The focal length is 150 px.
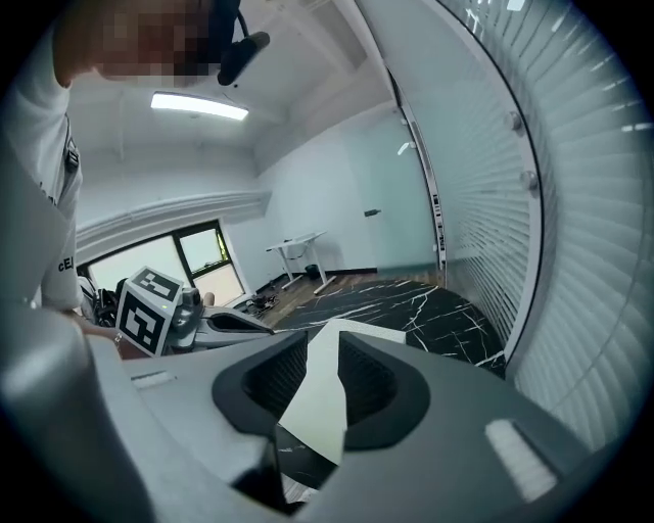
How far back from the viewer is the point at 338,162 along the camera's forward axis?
83.19 inches

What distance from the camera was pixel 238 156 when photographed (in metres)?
2.74

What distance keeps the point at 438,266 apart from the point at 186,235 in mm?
4166

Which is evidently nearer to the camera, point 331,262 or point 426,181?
point 426,181

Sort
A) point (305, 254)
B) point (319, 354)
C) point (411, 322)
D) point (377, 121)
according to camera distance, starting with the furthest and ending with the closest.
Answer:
point (305, 254) → point (377, 121) → point (411, 322) → point (319, 354)

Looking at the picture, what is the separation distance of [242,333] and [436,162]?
1209mm

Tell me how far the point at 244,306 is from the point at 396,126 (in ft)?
11.79

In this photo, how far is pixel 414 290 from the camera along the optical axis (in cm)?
59.7

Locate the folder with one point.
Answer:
(317, 409)

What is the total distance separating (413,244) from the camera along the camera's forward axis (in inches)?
76.62

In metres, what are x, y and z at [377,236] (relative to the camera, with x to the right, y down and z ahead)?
(0.763, -0.294, 2.164)

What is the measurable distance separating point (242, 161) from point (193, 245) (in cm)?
202.4

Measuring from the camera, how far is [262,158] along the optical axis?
113.46 inches

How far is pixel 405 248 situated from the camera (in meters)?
2.02

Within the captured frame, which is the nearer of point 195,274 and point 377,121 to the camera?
point 377,121

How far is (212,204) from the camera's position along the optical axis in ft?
7.92

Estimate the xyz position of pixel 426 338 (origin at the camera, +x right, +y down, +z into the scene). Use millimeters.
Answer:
(288, 232, 363)

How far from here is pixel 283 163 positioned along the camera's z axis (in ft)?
8.67
